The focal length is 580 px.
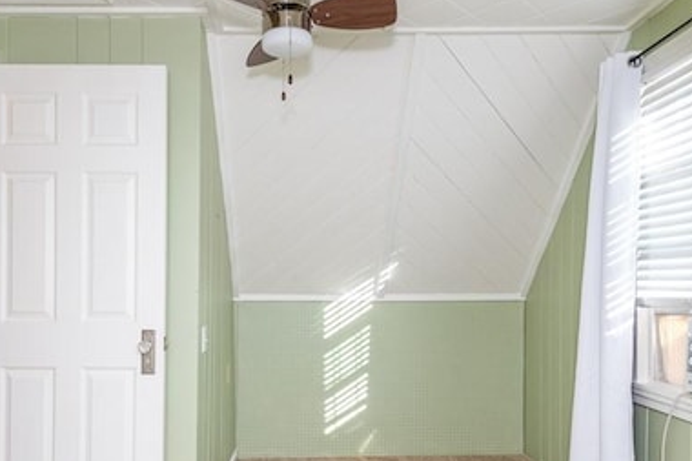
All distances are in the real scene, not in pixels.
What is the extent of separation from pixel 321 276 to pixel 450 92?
135 centimetres

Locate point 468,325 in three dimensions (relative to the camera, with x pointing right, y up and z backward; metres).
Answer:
(0.81, -0.64, -3.89)

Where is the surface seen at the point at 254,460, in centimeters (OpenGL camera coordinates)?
(-60, -150, -362)

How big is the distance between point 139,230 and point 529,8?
188cm

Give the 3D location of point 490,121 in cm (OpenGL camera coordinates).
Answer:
(72, 54, -308)

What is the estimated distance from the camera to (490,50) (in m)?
2.87

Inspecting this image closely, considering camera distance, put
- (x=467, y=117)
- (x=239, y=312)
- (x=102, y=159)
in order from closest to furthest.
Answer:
(x=102, y=159), (x=467, y=117), (x=239, y=312)

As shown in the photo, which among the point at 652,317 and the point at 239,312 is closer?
the point at 652,317

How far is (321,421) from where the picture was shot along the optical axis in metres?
3.73

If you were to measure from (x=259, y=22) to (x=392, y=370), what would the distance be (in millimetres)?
2283

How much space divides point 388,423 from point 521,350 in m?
1.01

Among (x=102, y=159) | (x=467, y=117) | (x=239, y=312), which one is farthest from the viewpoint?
(x=239, y=312)

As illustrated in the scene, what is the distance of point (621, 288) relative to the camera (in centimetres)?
254

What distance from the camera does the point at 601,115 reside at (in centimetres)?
269

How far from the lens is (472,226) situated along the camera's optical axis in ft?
11.5

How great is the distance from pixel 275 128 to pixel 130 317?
1245 millimetres

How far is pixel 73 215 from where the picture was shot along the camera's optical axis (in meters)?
2.29

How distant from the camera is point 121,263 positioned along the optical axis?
230cm

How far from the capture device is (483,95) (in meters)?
3.00

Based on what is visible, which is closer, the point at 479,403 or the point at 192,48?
the point at 192,48

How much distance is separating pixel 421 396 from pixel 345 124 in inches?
73.9

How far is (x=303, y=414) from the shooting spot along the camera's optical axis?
3713 mm

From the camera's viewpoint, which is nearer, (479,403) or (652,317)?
(652,317)
